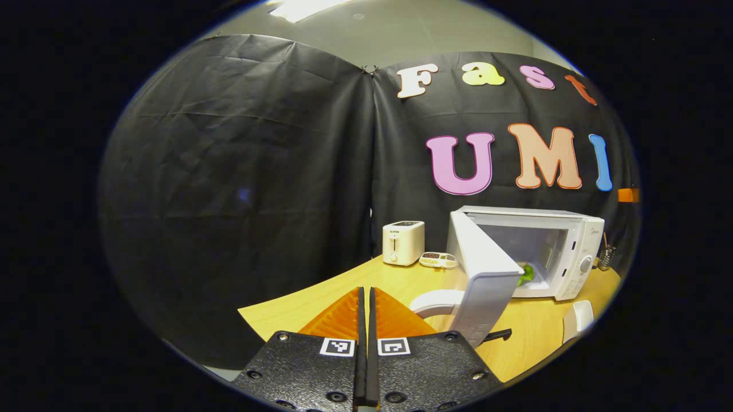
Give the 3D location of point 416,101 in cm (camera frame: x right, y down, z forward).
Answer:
(26.6, -65.1, 78.5)

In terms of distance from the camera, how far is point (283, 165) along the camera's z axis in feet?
1.889

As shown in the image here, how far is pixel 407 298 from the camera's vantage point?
0.397 meters

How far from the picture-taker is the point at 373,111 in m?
0.941

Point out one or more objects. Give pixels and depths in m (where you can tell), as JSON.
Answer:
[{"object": "bench", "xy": [320, 300], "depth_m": 0.387}, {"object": "microwave oven", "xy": [550, 252]}]

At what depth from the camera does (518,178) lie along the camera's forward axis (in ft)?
1.684

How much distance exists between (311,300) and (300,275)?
0.884 feet

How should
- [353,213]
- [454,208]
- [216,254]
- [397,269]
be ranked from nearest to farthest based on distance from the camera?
1. [216,254]
2. [397,269]
3. [454,208]
4. [353,213]

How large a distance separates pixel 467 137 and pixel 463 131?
1.43 inches

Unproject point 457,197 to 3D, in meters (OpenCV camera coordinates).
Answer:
(0.387, -0.059, 0.705)

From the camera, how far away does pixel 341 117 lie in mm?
762

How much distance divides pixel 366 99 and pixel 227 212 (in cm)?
98.6

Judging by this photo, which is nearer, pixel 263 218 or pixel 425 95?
pixel 263 218

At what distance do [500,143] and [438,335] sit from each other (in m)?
0.788

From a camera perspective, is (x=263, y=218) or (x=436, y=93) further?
(x=436, y=93)

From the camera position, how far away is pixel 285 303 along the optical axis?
35.2 cm

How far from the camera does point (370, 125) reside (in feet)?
3.042

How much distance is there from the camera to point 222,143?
1.305 feet
